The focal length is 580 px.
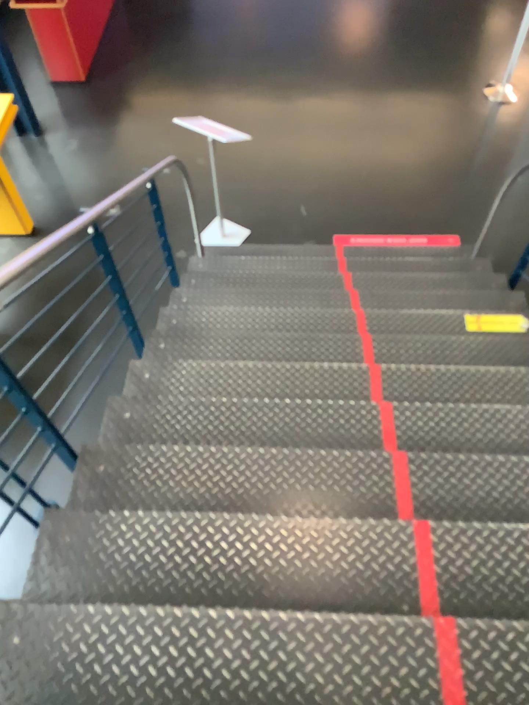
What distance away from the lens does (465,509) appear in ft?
6.10

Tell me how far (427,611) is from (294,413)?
3.34 feet

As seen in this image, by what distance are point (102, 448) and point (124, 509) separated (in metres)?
0.37

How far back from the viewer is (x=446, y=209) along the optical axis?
4.98 m

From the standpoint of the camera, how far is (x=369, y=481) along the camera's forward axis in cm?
198

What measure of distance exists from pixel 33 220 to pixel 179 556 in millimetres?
3798

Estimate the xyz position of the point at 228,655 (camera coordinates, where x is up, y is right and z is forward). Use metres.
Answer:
(-0.76, -0.08, 1.42)

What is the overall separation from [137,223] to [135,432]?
2.71 m

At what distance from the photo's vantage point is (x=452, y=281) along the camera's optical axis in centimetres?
376

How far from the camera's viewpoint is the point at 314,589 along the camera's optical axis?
1.61m

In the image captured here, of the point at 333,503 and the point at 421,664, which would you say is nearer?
the point at 421,664

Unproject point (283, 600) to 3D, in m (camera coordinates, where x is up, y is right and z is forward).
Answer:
(-0.70, 0.06, 1.58)

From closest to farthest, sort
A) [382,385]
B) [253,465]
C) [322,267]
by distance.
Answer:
[253,465] < [382,385] < [322,267]

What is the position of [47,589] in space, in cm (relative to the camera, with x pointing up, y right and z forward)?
(-67, -59, 159)

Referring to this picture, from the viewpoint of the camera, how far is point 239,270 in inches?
157

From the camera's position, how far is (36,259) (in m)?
1.62

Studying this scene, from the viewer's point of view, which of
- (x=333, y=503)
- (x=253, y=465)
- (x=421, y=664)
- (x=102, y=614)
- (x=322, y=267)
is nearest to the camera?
(x=421, y=664)

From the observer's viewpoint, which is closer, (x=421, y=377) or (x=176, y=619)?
(x=176, y=619)

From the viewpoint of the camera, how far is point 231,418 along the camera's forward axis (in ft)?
7.68

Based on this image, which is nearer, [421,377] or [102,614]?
[102,614]

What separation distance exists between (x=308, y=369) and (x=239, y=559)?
1154 millimetres

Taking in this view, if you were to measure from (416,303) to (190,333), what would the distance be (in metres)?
1.33

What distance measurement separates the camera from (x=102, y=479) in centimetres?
200
